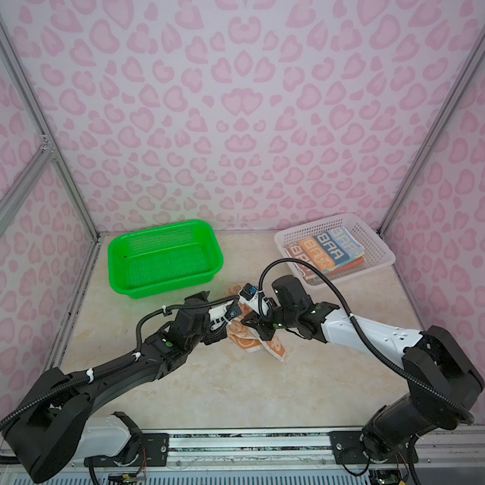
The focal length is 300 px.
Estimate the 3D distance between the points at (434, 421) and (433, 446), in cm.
42.0
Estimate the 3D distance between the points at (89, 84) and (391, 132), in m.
0.915
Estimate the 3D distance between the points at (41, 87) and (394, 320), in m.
1.267
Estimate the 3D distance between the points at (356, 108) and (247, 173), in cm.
38.1
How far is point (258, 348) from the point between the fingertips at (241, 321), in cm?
11.0
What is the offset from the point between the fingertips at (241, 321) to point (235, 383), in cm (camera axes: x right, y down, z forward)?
-1.7, 17.6, -0.1
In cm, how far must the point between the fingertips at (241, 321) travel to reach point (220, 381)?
18.1
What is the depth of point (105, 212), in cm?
118.9
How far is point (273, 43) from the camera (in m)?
0.785
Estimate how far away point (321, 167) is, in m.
1.050
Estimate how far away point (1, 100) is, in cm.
76.8
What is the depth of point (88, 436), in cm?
50.9
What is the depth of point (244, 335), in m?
0.928
